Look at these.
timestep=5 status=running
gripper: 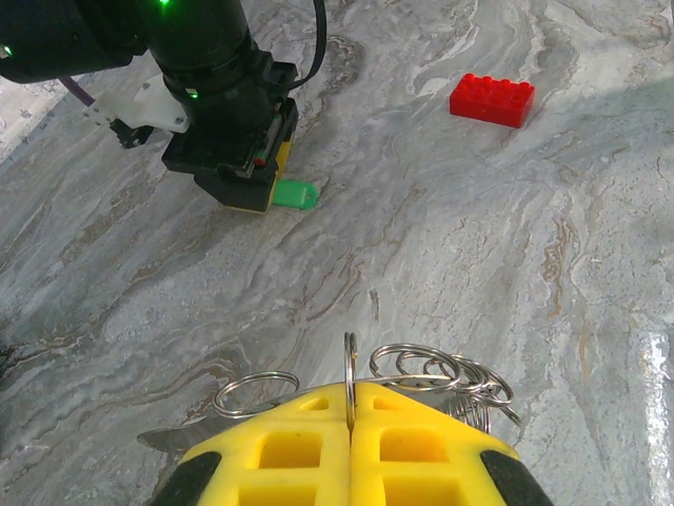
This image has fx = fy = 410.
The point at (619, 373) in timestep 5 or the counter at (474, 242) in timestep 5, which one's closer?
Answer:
The point at (619, 373) in timestep 5.
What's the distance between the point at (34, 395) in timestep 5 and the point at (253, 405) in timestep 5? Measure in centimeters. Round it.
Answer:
Approximately 19 cm.
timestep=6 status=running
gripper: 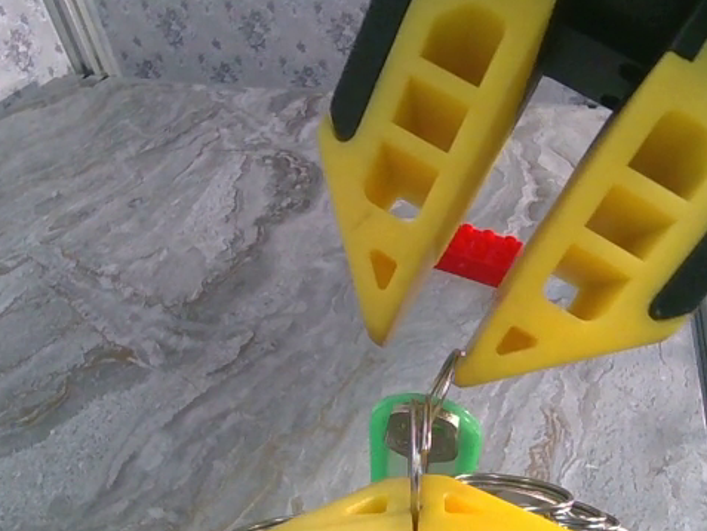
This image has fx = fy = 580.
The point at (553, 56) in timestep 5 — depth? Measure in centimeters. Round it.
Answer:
Approximately 39 cm.
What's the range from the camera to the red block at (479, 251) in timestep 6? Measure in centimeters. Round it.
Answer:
Approximately 39 cm.
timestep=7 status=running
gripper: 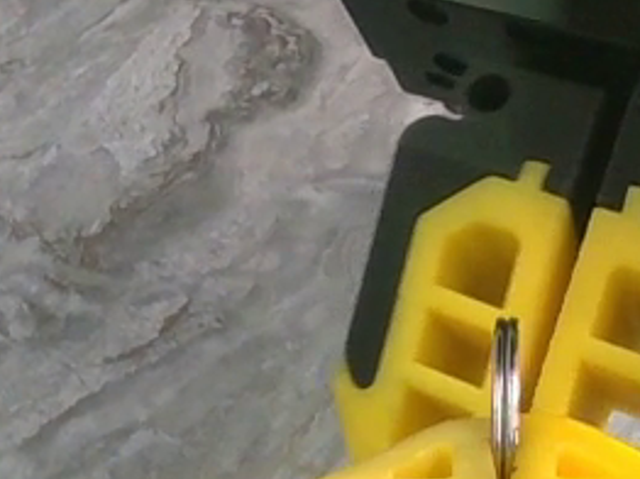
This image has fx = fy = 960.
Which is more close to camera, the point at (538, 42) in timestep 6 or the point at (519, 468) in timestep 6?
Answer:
The point at (538, 42) in timestep 6.
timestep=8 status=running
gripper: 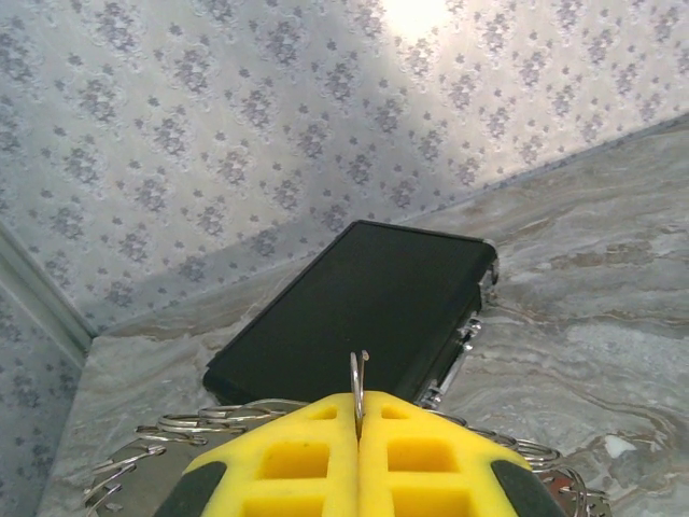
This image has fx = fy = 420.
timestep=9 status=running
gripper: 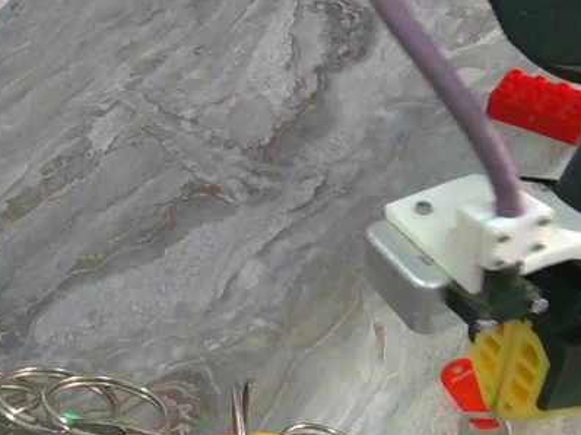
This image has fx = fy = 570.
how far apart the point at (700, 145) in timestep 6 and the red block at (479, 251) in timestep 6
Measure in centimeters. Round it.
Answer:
Approximately 31 cm.
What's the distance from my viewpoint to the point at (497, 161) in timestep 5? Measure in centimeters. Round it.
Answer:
Approximately 33 cm.
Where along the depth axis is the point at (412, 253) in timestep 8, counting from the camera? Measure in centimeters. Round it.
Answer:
Approximately 50 cm.
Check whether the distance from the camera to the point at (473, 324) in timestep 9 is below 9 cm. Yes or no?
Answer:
No.
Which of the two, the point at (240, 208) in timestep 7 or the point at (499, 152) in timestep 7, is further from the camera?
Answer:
The point at (240, 208) in timestep 7.
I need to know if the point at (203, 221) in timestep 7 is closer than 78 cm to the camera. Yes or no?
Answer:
Yes.
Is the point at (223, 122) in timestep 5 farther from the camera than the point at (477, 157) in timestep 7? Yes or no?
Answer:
Yes.
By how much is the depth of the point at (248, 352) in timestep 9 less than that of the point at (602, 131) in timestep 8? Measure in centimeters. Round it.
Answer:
38 cm.
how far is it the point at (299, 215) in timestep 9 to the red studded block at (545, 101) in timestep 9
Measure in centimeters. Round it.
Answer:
Approximately 18 cm.
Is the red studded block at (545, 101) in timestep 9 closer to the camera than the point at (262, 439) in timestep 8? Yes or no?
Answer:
No.
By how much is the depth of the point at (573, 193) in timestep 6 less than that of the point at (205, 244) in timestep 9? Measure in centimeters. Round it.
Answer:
30 cm.
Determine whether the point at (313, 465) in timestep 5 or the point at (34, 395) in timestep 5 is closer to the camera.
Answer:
The point at (313, 465) in timestep 5.
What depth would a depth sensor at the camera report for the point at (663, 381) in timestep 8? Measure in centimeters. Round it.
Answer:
Approximately 38 cm.
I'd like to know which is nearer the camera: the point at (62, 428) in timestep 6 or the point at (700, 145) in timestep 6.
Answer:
The point at (700, 145) in timestep 6.
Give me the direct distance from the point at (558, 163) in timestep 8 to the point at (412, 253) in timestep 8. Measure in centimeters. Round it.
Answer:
Approximately 39 cm.
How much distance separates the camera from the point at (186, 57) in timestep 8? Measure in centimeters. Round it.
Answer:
Approximately 50 cm.
